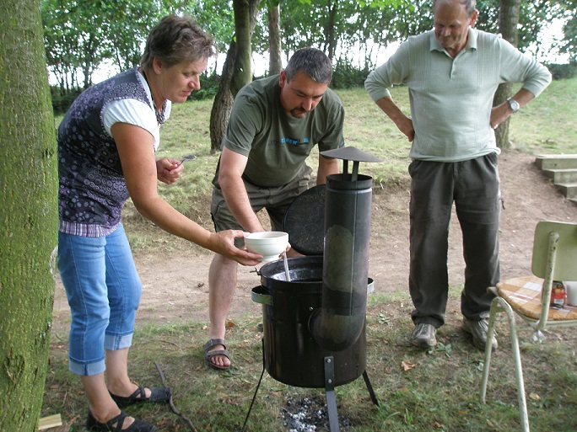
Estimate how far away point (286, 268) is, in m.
2.30
